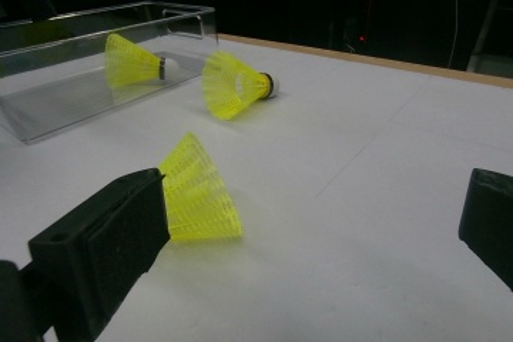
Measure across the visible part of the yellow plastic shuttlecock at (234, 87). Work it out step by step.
True size ≈ 5.6 cm
Edge pixels: (218, 117), (247, 66)
Apparent size = sqrt((247 - 218)^2 + (117 - 66)^2) = 59 px
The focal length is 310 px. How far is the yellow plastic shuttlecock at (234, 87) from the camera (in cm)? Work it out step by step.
Distance from the camera = focal length * true size / apparent size = 310 * 5.6 / 59 = 29.4 cm
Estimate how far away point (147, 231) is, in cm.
7.8
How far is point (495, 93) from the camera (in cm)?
33.9
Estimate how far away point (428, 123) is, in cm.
28.9
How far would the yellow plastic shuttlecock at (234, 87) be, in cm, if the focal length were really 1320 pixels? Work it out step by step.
Distance from the camera = focal length * true size / apparent size = 1320 * 5.6 / 59 = 125.3 cm
